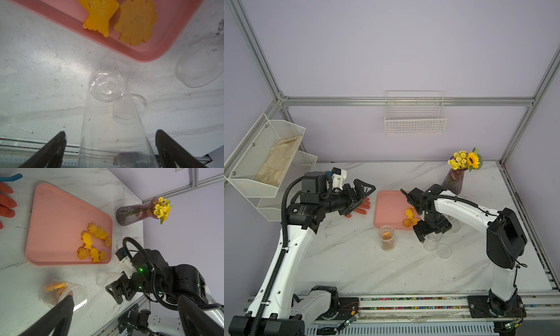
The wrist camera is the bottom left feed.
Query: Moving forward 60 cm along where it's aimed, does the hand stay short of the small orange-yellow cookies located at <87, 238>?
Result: no
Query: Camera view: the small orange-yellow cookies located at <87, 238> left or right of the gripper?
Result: left
